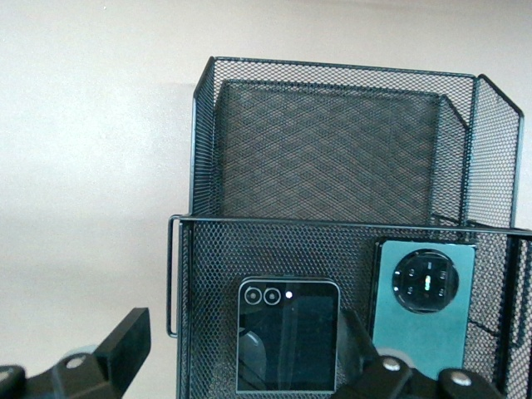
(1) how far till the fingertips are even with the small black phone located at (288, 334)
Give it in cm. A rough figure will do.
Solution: about 6 cm
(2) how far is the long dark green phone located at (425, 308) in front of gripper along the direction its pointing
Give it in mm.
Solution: about 59 mm
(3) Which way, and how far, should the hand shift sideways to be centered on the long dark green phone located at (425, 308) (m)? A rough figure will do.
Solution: 0.12 m to the right
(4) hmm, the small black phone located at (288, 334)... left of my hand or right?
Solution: right
